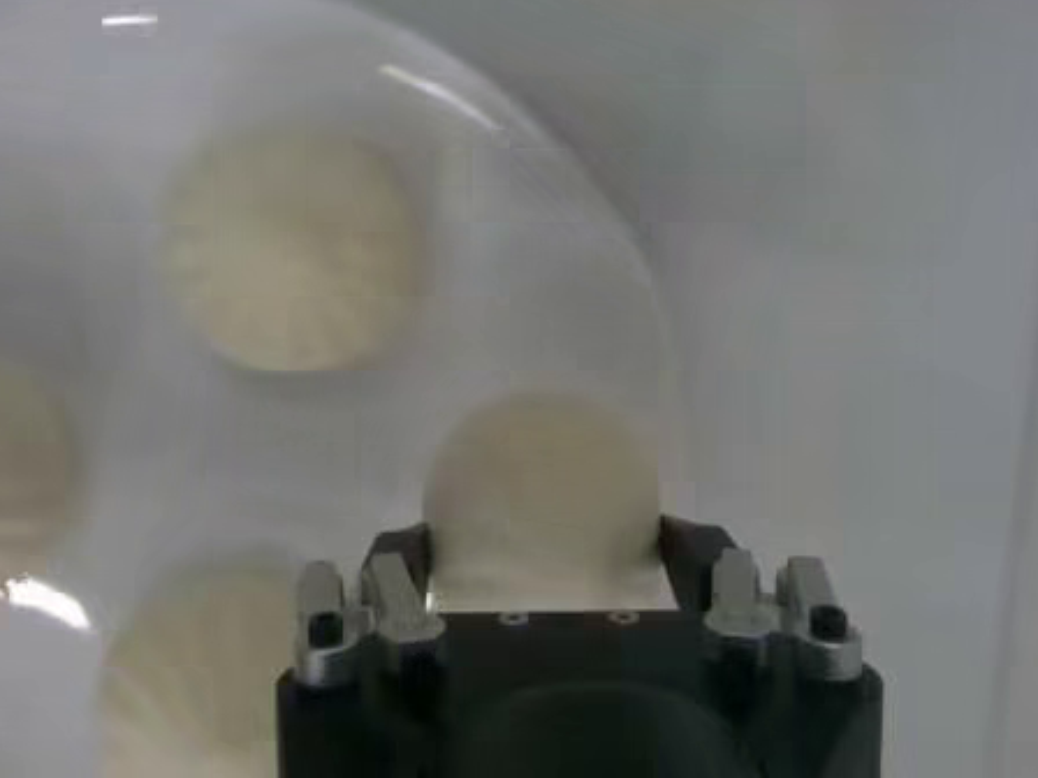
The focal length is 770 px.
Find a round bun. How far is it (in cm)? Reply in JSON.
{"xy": [290, 223], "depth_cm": 25.3}
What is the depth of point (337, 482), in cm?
26.2
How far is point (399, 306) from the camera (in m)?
0.27
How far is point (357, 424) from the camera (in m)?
0.26
